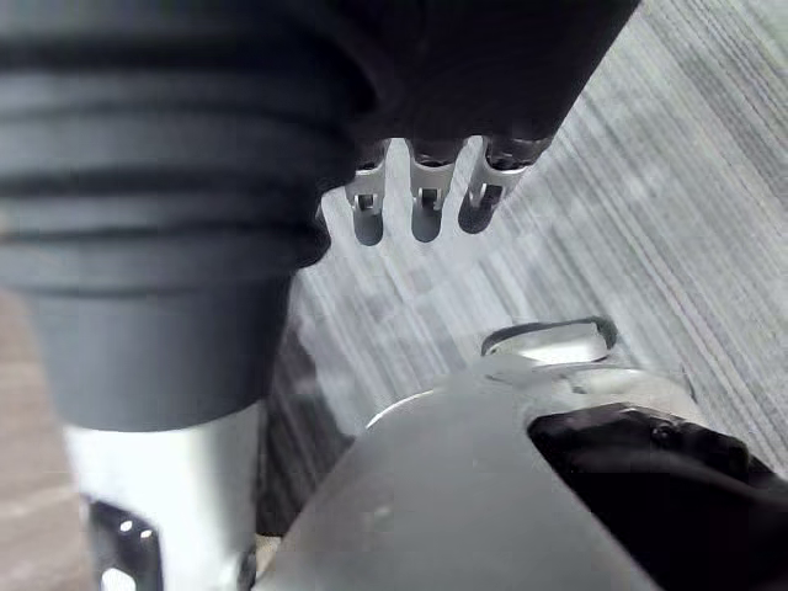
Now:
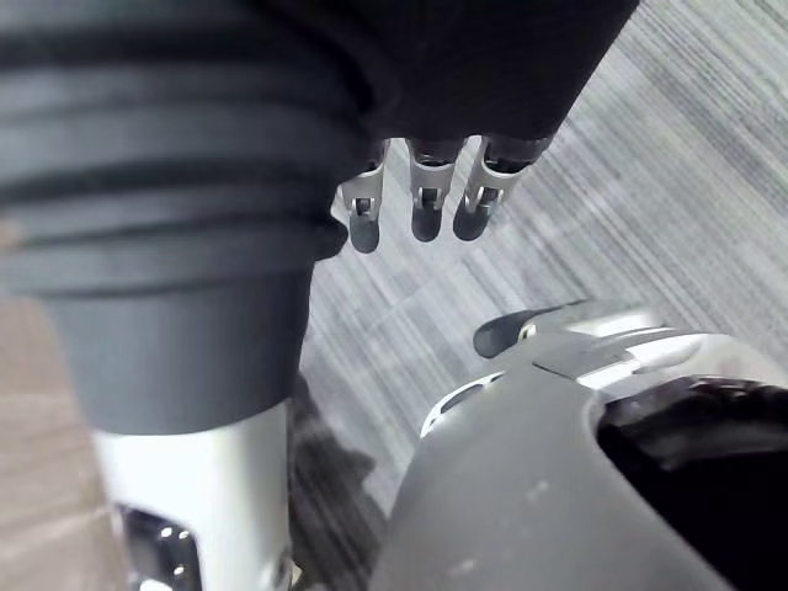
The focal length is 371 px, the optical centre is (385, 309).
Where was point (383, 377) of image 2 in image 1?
[388, 370]
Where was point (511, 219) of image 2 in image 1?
[534, 227]
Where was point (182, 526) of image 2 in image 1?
moved
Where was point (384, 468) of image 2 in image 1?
hidden
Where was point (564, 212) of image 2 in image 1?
[590, 225]
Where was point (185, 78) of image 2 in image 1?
on the gripper
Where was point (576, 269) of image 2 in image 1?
[595, 285]
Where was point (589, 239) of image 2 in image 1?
[612, 256]
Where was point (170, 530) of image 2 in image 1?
moved
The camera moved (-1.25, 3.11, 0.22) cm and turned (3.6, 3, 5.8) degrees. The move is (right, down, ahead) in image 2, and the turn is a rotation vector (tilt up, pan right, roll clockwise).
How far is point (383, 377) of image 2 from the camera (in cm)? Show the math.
Same point in image 1: (388, 370)
Lens distortion: small
Without the rotation = (388, 370) rotated by (-3.6, -3, -5.8) degrees = (376, 395)
Parallax in y = 395 - 377 = 18 px
Pixels from centre = 395 - 309 = 86 px
Depth = (focal length * move down - pixels from centre * move ahead) / parallax = (371 * 3.11 - 86 * 0.22) / 18 = (1153.81 - 18.92) / 18 = 1134.89 / 18 = 63.0 cm
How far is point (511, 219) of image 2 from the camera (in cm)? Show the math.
Same point in image 1: (534, 227)
Lens distortion: small
Without the rotation = (534, 227) rotated by (-3.6, -3, -5.8) degrees = (503, 239)
Parallax in y = 239 - 219 = 20 px
Pixels from centre = 239 - 309 = -70 px
Depth = (focal length * move down - pixels from centre * move ahead) / parallax = (371 * 3.11 - (-70) * 0.22) / 20 = (1153.81 - (-15.4)) / 20 = 1169.21 / 20 = 58.5 cm
